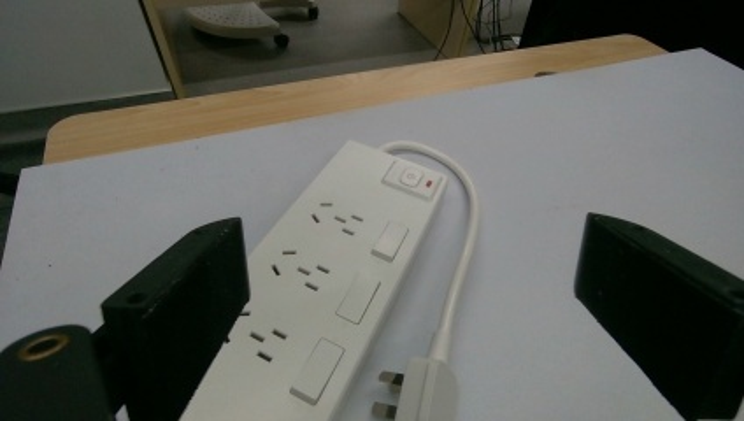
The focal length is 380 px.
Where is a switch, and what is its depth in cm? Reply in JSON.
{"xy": [307, 386], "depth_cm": 17.6}
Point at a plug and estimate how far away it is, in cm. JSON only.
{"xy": [427, 383], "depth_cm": 17.4}
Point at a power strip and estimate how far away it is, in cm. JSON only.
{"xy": [329, 262], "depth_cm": 22.6}
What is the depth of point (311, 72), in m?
1.525
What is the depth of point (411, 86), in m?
0.447
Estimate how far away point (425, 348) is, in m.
0.222
